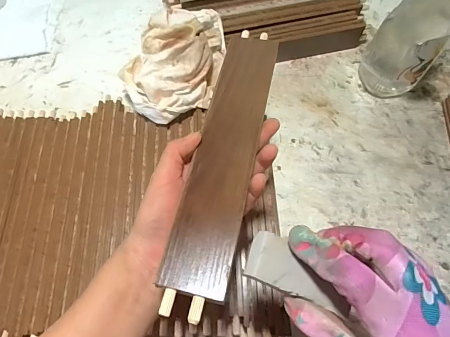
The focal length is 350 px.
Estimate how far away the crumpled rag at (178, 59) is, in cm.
47.4
